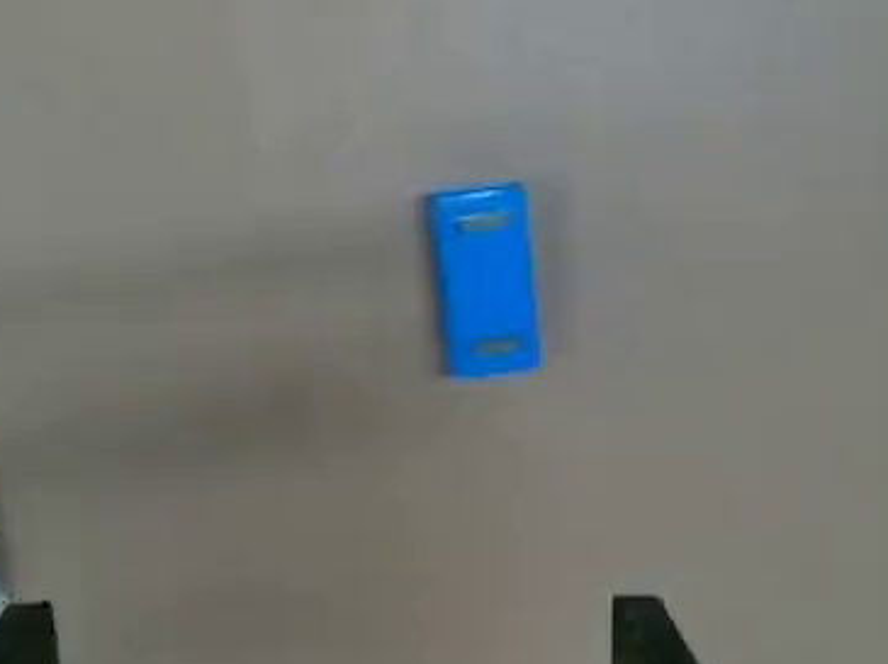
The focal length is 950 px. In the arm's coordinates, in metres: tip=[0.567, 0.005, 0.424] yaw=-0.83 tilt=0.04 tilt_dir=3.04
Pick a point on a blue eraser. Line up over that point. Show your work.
Blue eraser: pixel (480, 234)
Going straight down, the gripper lands at: (404, 267)
Offset right in the image ≈ 0.044 m
Offset up in the image ≈ 0.022 m
Image right, in the arm's axes = (cos(yaw), sin(yaw)) = (cos(-0.83), sin(-0.83)) = (0.675, -0.738)
Image up, in the arm's axes = (-sin(yaw), cos(yaw)) = (0.738, 0.675)
Move = offset right * image right + offset up * image up = 0.044 * (0.675, -0.738) + 0.022 * (0.738, 0.675) = (0.046, -0.018) m
Goal = tip + move = (0.567, 0.005) + (0.046, -0.018) = (0.613, -0.013) m
Length of the move = sqrt(0.046^2 + (-0.018)^2) = 0.049 m
Already lined up (within 0.02 m)? 0.049 >= 0.02, so no
